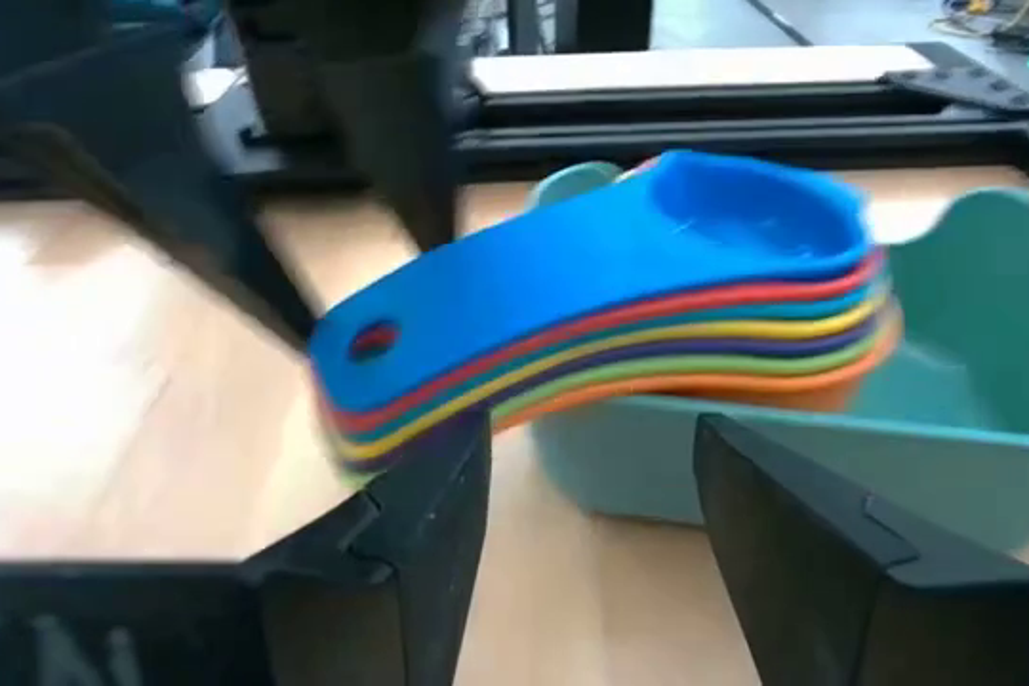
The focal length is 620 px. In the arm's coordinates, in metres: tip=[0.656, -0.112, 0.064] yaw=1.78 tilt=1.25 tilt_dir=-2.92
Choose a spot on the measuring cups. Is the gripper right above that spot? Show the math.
Measuring cups: at (692, 305)
Spot straight below the gripper: (587, 622)
Gap right in the picture ≈ 0.019 m
Gap up in the picture ≈ 0.022 m
Picture right, in the arm's axes = (cos(yaw), sin(yaw)) = (cos(1.78), sin(1.78)) = (-0.208, 0.978)
Picture up, in the arm's axes = (-sin(yaw), cos(yaw)) = (-0.978, -0.208)
Move = gap right × picture right + gap up × picture up = 0.019 × (-0.208, 0.978) + 0.022 × (-0.978, -0.208) = (-0.025, 0.014) m
Target = tip + move = (0.656, -0.112) + (-0.025, 0.014) = (0.631, -0.098) m
Distance to move = √((-0.025)² + 0.014²) = 0.029 m
Lined up (within 0.02 m)? 0.029 ≥ 0.02, so no
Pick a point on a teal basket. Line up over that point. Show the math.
Teal basket: at (997, 363)
Spot straight below the gripper: (587, 622)
Gap right in the picture ≈ 0.127 m
Gap up in the picture ≈ 0.065 m
Picture right, in the arm's axes = (cos(yaw), sin(yaw)) = (cos(1.78), sin(1.78)) = (-0.208, 0.978)
Picture up, in the arm's axes = (-sin(yaw), cos(yaw)) = (-0.978, -0.208)
Move = gap right × picture right + gap up × picture up = 0.127 × (-0.208, 0.978) + 0.065 × (-0.978, -0.208) = (-0.090, 0.111) m
Target = tip + move = (0.656, -0.112) + (-0.090, 0.111) = (0.566, -0.001) m
Distance to move = √((-0.090)² + 0.111²) = 0.143 m
Lined up before moving (within 0.02 m)? 0.143 ≥ 0.02, so no
